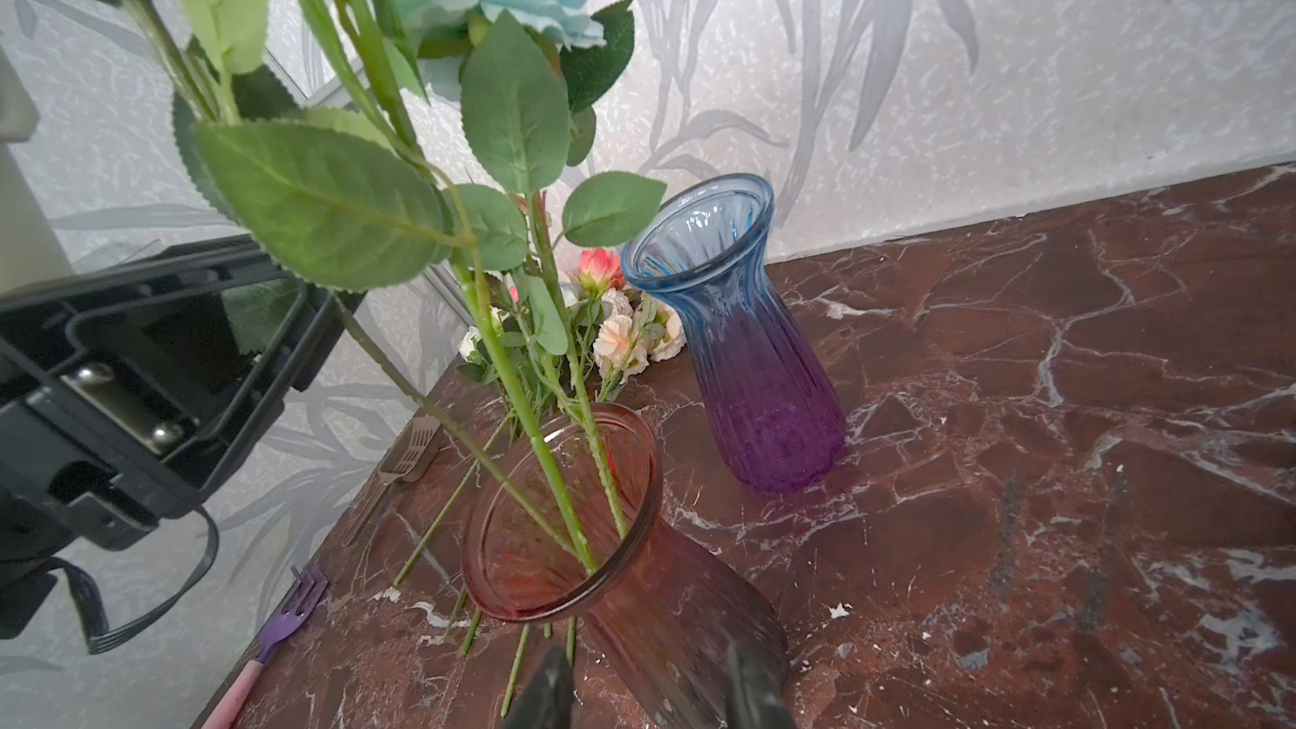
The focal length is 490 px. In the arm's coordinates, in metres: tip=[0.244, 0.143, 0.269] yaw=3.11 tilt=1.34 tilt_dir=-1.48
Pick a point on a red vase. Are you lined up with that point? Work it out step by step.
Red vase: pixel (666, 608)
Spot straight below the gripper: below the image
Offset right in the image ≈ -0.042 m
Offset up in the image ≈ 0.068 m
Image right, in the arm's axes = (cos(yaw), sin(yaw)) = (cos(3.11), sin(3.11)) = (-1.000, 0.032)
Image up, in the arm's axes = (-sin(yaw), cos(yaw)) = (-0.032, -1.000)
Move = offset right × image right + offset up × image up = -0.042 × (-1.000, 0.032) + 0.068 × (-0.032, -1.000) = (0.040, -0.069) m
Target = tip + move = (0.244, 0.143) + (0.040, -0.069) = (0.284, 0.074) m
Distance to move = √(0.040² + (-0.069)²) = 0.080 m
Lined up (within 0.02 m)? 0.080 ≥ 0.02, so no
